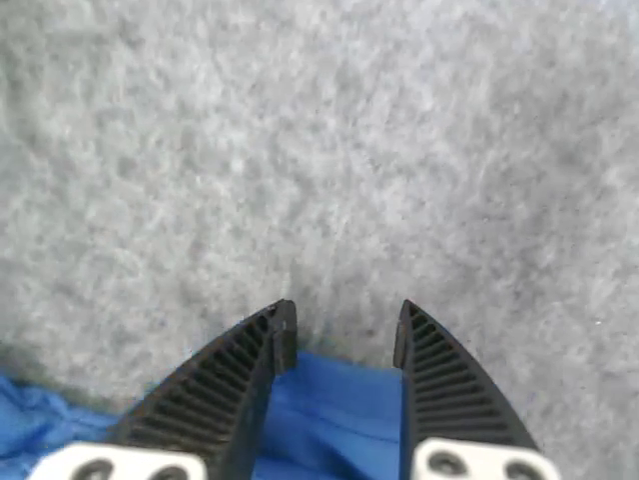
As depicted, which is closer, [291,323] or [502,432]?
[502,432]

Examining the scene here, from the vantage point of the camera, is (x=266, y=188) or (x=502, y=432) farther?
(x=266, y=188)

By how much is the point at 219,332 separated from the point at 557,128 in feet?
0.386

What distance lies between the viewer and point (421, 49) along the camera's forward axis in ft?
0.420

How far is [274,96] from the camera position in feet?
0.404

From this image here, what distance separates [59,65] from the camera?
0.114 metres

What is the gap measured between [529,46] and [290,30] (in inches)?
2.77

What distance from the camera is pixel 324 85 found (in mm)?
125

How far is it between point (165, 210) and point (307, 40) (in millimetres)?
60

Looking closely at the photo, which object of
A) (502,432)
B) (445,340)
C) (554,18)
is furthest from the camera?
(554,18)

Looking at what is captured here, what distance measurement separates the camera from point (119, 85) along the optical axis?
0.117m

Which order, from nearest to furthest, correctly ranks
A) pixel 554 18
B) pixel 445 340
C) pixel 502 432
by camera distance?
pixel 502 432 → pixel 445 340 → pixel 554 18

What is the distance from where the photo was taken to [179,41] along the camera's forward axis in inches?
4.65

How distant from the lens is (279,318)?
11.8 centimetres

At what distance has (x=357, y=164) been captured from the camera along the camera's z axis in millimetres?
129

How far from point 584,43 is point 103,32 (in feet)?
0.446

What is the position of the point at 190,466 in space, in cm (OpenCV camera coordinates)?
(-2.2, 3.6, 7.2)

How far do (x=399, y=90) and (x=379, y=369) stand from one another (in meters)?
0.081

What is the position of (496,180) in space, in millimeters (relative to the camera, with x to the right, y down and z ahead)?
(51, -18, 136)

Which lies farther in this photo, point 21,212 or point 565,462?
point 565,462

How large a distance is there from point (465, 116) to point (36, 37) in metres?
0.116

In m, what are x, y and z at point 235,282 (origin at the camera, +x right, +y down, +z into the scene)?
(-0.027, 0.012, 0.128)

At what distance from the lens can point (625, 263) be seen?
147 mm
